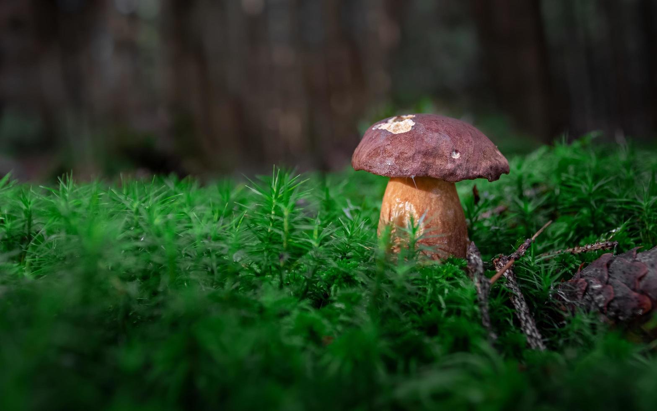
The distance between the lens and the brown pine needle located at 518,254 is 188 millimeters.
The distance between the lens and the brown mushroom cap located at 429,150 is 202 millimeters.
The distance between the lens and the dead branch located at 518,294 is 172 millimeters.
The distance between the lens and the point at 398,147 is 206 millimeters.
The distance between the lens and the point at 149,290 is 164 millimeters.
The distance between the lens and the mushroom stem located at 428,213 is 231 millimeters.
